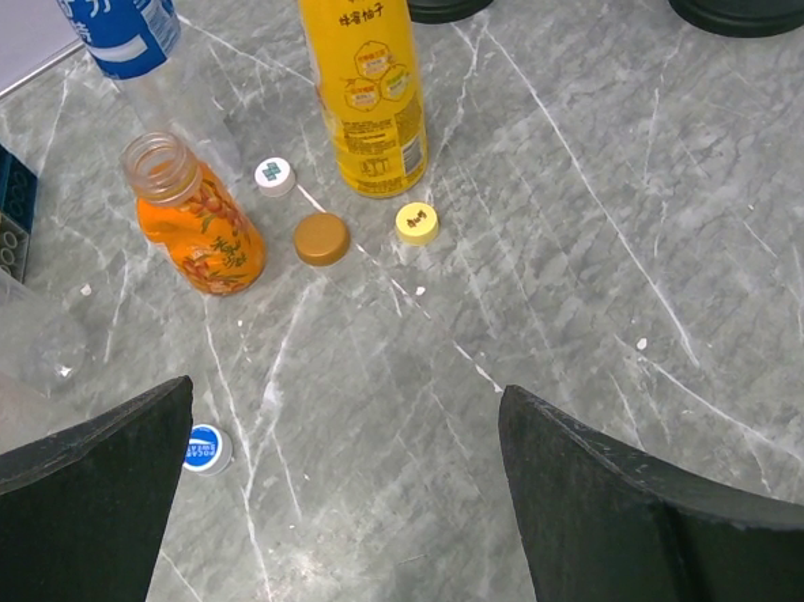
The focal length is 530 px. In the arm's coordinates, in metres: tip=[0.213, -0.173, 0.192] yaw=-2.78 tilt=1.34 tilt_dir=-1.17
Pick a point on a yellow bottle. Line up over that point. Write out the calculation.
Yellow bottle: pixel (369, 95)
Spot straight below the gripper: (402, 496)
Gap right in the image ≈ -0.007 m
Gap up in the image ≈ 0.215 m
Image right, in the arm's axes = (cos(yaw), sin(yaw)) = (cos(-2.78), sin(-2.78)) = (-0.935, -0.354)
Image up, in the arm's axes = (-sin(yaw), cos(yaw)) = (0.354, -0.935)
Move = gap right × image right + gap up × image up = -0.007 × (-0.935, -0.354) + 0.215 × (0.354, -0.935) = (0.083, -0.199) m
Target = tip + move = (0.213, -0.173) + (0.083, -0.199) = (0.296, -0.372) m
Distance to move = √(0.083² + (-0.199)²) = 0.216 m
Lined up to begin with (within 0.02 m)? 0.216 ≥ 0.02, so no
